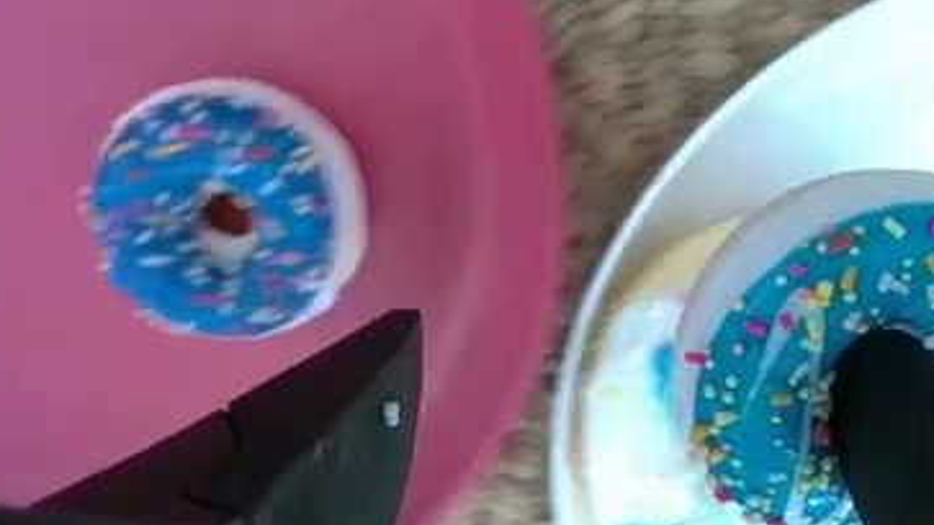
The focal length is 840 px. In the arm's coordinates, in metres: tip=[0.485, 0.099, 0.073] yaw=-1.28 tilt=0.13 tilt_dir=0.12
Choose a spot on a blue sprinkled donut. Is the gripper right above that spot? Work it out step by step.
Blue sprinkled donut: pixel (780, 364)
Going straight down, the gripper lands at: (599, 259)
Error right in the image ≈ 0.018 m
Error up in the image ≈ 0.003 m
Image right, in the arm's axes = (cos(yaw), sin(yaw)) = (cos(-1.28), sin(-1.28)) = (0.287, -0.958)
Image up, in the arm's axes = (-sin(yaw), cos(yaw)) = (0.958, 0.287)
Move = error right × image right + error up × image up = 0.018 × (0.287, -0.958) + 0.003 × (0.958, 0.287) = (0.008, -0.016) m
Target = tip + move = (0.485, 0.099) + (0.008, -0.016) = (0.493, 0.083) m
Distance to move = √(0.008² + (-0.016)²) = 0.018 m
Lined up (within 0.02 m)? 0.018 < 0.02, so yes
